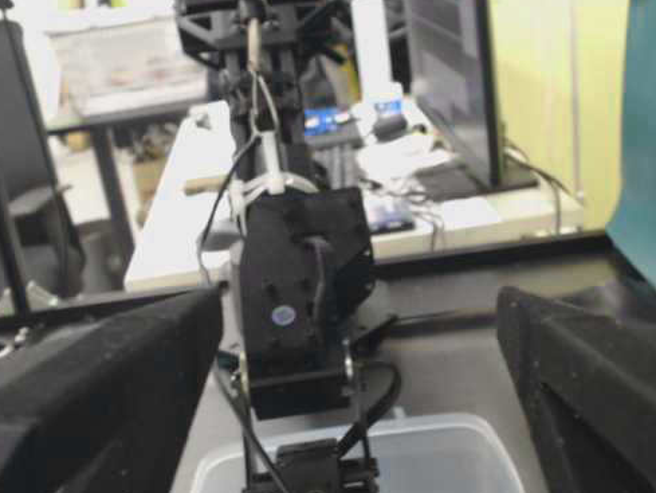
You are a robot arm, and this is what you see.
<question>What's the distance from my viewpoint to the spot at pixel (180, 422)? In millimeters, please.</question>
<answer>148 millimeters</answer>
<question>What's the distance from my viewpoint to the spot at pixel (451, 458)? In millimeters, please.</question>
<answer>576 millimeters</answer>
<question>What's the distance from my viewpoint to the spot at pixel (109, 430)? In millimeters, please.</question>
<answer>120 millimeters</answer>
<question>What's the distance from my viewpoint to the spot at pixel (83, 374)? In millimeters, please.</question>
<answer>106 millimeters</answer>
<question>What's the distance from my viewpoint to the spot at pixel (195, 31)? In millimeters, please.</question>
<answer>599 millimeters</answer>
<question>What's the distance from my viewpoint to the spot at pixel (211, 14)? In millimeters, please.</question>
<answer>596 millimeters</answer>
